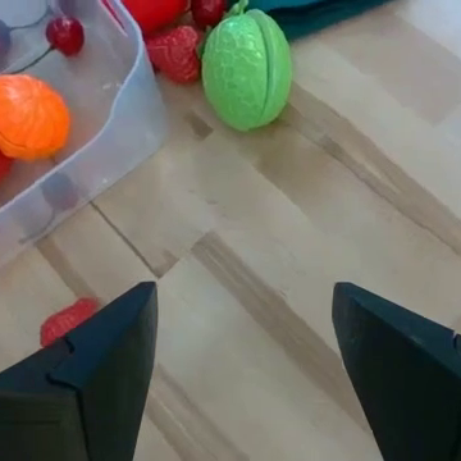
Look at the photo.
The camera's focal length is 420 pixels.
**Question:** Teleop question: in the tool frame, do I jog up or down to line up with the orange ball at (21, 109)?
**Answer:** In the end effector's frame, the vertical direction toward the orange ball at (21, 109) is up.

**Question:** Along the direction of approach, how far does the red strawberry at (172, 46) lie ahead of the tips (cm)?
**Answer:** 17.3 cm along the approach axis.

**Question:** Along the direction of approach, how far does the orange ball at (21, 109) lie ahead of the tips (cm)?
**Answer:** 14.2 cm along the approach axis.

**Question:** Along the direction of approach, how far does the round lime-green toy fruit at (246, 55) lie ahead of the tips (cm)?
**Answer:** 14.1 cm along the approach axis.

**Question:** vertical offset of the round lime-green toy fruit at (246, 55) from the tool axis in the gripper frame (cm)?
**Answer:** Go 6.5 cm up.

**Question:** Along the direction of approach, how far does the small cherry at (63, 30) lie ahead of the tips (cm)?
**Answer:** 19.9 cm along the approach axis.

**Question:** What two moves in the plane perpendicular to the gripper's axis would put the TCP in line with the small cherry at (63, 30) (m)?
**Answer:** To line the gripper up with the small cherry at (63, 30) in its own frame, it should move 0.111 m to the left and 0.083 m up.

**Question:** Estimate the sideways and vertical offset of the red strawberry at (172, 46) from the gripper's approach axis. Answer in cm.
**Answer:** Shift 3.8 cm to the left and 7.1 cm up.

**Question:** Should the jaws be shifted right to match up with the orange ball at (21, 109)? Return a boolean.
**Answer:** false

